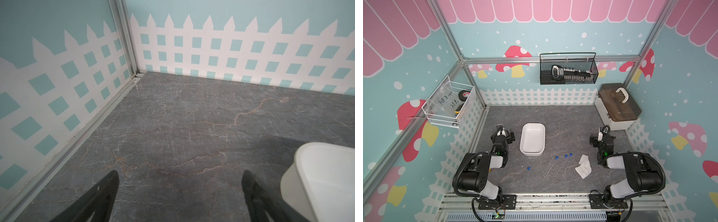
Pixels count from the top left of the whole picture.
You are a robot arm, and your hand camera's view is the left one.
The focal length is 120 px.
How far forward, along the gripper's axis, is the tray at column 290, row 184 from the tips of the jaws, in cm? roughly 3 cm
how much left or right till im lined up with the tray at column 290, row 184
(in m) 0.14 m right
